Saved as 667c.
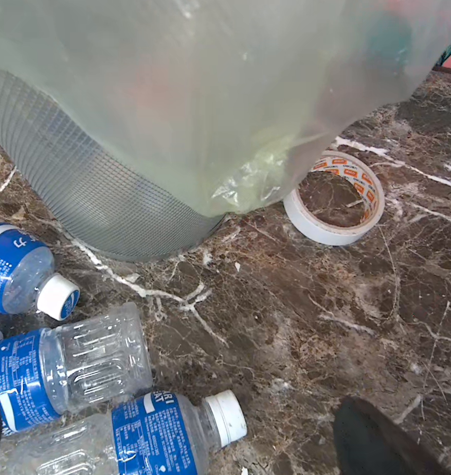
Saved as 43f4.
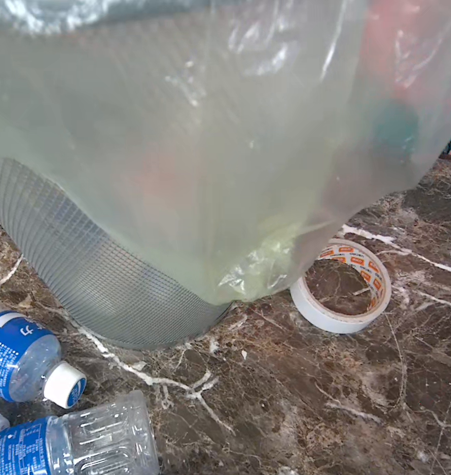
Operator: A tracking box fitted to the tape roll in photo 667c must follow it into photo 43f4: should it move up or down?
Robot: down
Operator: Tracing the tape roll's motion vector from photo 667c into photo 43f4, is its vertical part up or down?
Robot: down
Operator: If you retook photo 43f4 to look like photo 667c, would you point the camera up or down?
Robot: down
